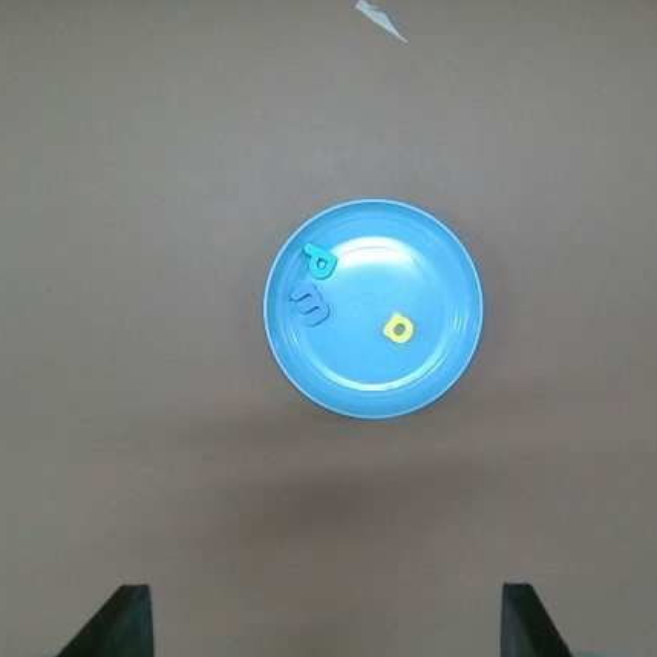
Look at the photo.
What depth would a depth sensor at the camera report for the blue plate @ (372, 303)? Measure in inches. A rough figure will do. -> 22 in
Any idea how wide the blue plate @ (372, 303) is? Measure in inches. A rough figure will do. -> 8 in
